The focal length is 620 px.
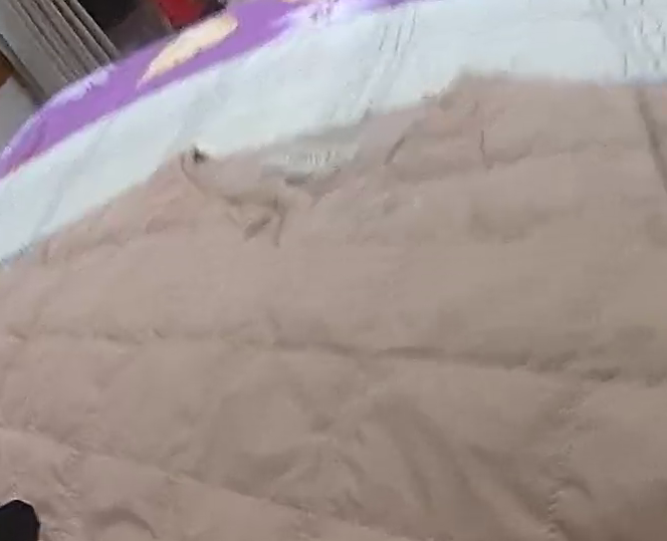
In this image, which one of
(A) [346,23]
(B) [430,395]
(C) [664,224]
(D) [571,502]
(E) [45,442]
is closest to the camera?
(D) [571,502]

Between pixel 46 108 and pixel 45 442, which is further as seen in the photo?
pixel 46 108

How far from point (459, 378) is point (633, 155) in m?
0.14

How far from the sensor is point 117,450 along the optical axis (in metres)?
0.23

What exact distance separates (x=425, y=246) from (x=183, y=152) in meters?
0.23

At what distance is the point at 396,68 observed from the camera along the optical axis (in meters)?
0.40

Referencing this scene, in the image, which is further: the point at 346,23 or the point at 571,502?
the point at 346,23

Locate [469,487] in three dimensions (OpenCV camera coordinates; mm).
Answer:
(36, 58, 156)

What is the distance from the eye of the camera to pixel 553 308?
0.633ft

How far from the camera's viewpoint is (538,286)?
205 mm

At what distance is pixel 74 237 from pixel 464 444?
1.104 ft

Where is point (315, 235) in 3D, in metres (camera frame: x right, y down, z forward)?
(-0.009, -0.017, 0.299)

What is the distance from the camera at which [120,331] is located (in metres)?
0.29

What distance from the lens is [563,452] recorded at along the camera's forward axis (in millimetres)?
150

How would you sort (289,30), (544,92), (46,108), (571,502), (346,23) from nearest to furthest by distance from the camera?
(571,502) → (544,92) → (346,23) → (289,30) → (46,108)

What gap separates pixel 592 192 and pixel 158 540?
0.704 feet

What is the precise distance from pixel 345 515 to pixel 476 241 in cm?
12.7

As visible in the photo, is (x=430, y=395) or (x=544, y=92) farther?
(x=544, y=92)

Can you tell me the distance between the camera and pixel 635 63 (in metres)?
0.30

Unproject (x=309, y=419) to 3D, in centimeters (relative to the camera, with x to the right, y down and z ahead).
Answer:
(-0.8, 4.7, 19.5)

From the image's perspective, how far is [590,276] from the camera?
0.654ft

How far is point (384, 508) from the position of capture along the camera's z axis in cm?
16.3

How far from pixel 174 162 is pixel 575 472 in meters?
0.35
